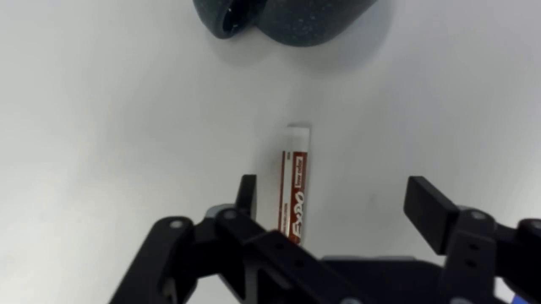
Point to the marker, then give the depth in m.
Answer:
[294,181], 0.223 m

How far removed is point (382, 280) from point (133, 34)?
0.679 ft

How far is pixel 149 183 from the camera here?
0.681 feet

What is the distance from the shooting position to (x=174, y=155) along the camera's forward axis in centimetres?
21.1

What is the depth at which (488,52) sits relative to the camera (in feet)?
0.861

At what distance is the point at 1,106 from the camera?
19.1 cm

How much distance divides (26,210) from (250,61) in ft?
0.568

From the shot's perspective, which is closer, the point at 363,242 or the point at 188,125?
the point at 188,125

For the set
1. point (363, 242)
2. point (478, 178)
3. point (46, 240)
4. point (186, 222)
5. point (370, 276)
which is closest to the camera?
point (370, 276)

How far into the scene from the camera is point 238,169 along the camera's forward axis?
22.0cm

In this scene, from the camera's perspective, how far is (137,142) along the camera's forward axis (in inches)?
8.13

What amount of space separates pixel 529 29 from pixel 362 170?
0.652 feet

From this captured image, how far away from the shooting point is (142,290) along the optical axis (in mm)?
81

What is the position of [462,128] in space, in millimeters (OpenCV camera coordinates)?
(157, -21, 257)

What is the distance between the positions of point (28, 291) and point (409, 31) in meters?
0.324

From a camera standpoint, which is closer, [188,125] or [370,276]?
[370,276]

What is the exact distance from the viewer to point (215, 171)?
0.710 feet

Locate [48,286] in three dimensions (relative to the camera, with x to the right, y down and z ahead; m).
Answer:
(-0.141, 0.084, 0.195)
